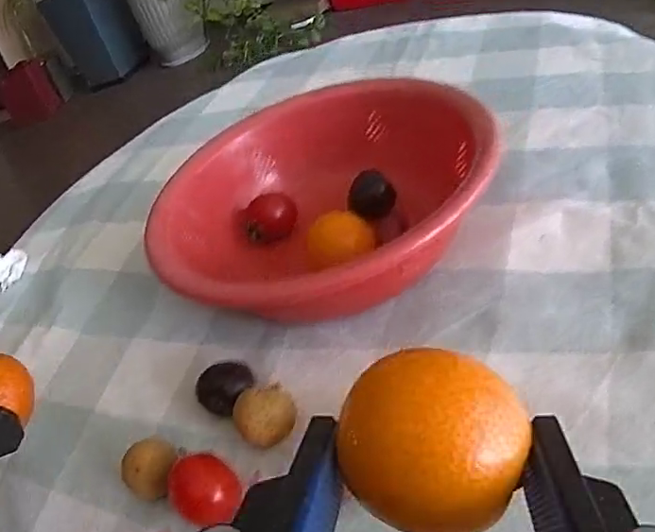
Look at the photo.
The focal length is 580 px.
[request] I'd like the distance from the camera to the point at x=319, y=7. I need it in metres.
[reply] Around 2.147 m.
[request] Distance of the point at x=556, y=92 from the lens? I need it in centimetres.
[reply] Approximately 39.0 cm.
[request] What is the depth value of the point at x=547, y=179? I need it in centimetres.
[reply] Close to 32.0 cm.
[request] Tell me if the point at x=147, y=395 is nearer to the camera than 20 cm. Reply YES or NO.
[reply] NO
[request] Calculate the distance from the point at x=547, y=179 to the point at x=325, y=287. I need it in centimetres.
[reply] 16.9 cm or so.
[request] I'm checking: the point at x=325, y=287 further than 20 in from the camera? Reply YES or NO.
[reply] NO
